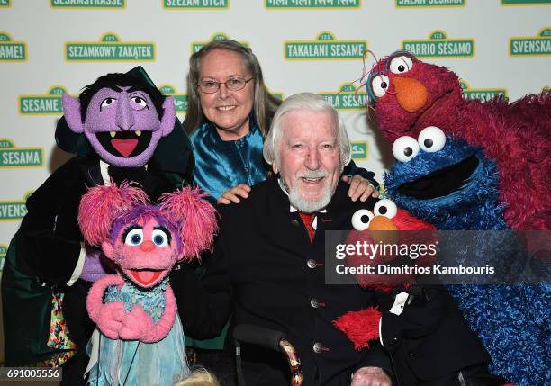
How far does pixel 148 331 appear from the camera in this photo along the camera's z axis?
79.7 inches

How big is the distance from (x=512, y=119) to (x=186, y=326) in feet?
4.41

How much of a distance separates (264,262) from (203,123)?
988 millimetres

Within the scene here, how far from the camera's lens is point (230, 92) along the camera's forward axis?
293 cm

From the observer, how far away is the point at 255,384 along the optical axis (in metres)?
2.32

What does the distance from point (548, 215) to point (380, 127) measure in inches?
23.9

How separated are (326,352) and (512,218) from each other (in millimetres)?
818

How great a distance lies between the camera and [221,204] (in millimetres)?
2502

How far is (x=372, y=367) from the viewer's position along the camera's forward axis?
2.25 m

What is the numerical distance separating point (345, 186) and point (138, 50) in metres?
1.64

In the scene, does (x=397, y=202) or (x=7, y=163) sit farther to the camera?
(x=7, y=163)

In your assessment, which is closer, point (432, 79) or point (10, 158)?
point (432, 79)

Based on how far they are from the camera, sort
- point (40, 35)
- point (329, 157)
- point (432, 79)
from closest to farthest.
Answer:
point (432, 79) → point (329, 157) → point (40, 35)

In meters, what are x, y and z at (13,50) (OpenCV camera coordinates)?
(-1.47, -0.80, 3.47)

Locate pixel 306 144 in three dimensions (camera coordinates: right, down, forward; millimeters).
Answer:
(120, -187, 2387)

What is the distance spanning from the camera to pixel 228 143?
3.02m

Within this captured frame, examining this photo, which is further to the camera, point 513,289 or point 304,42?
point 304,42

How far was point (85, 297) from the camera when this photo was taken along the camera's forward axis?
2461 mm

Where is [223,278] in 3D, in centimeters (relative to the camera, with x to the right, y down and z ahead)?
(-20, 33, 241)

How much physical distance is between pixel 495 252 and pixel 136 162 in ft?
4.40

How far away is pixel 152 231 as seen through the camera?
1961 mm

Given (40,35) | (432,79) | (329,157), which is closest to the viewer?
(432,79)

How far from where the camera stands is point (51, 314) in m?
2.58
